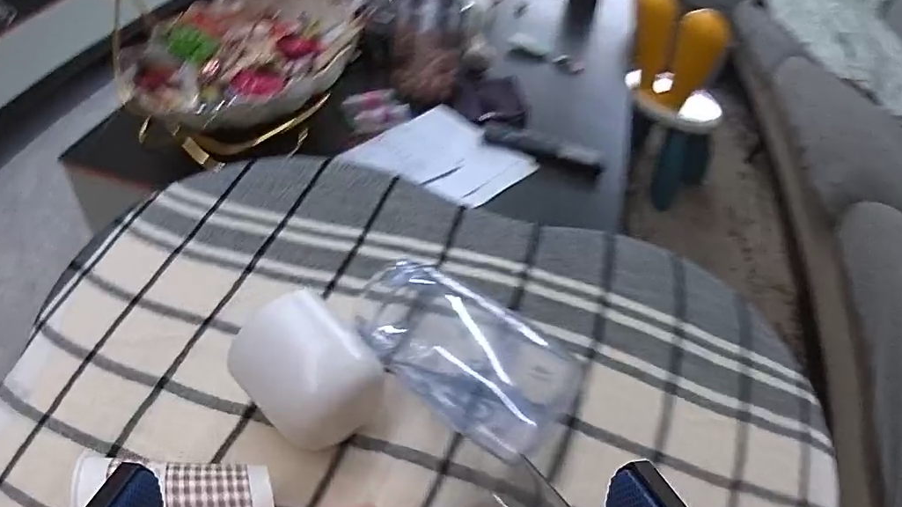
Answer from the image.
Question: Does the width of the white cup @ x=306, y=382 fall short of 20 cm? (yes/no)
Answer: Yes.

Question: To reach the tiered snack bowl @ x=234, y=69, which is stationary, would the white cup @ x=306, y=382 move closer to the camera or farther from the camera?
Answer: Farther.

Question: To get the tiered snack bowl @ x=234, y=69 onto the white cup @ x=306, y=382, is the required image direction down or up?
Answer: Down.

